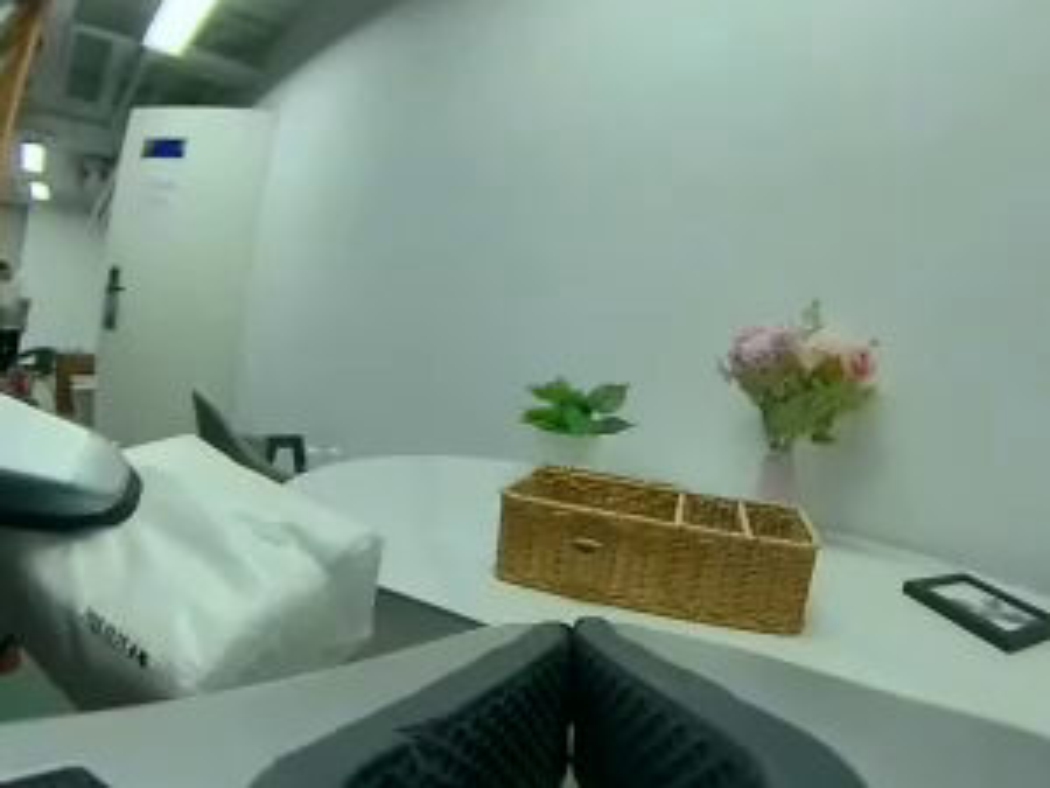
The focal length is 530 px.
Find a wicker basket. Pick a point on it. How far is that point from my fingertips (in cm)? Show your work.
Where the fingertips would meet: pixel (536, 599), depth ≈ 10.7 cm
Wicker basket: pixel (596, 537), depth ≈ 51.5 cm
Forward = object depth - fingertip depth = 51.5 - 10.7 = 40.8 cm
Right of the fingertips ≈ 3.5 cm
Down from the fingertips ≈ 13.5 cm
Straight-line distance = √(forward² + right² + down²) = √(40.8² + 3.5² + 13.5²) = 43.1 cm
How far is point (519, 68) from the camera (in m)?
1.38
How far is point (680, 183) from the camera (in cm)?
103.7
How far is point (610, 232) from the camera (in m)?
1.14
